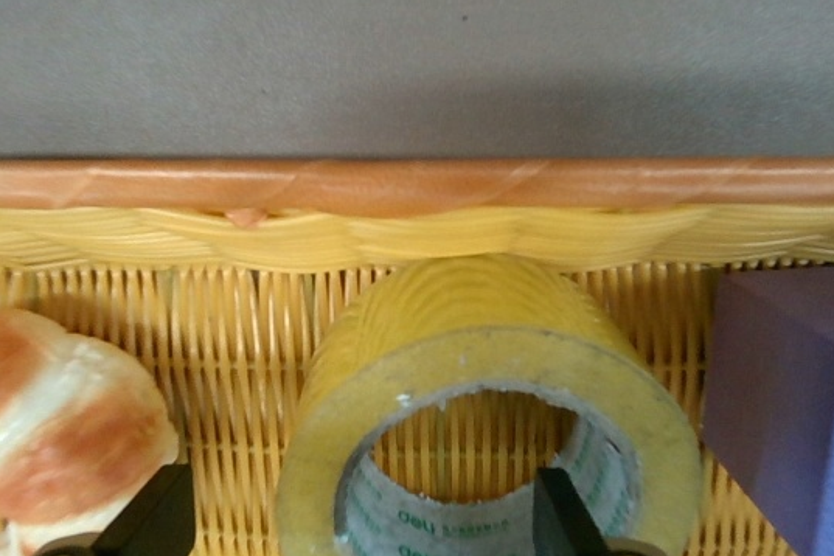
Question: Tell me the sideways offset of the croissant near column 31, row 418 relative to the end effector.
Answer: Probably 8.9 centimeters left.

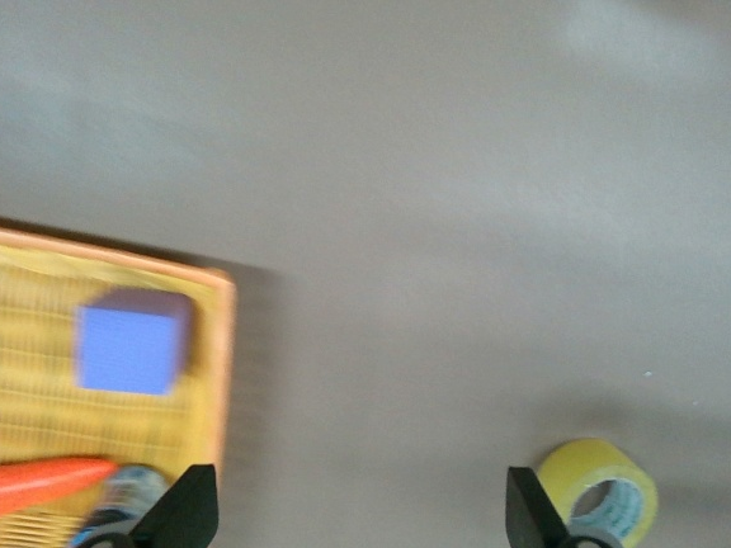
Question: Tell me the sideways offset of the blue cube near column 132, row 346 relative to the end effector.
Answer: Probably 16.9 centimeters left.

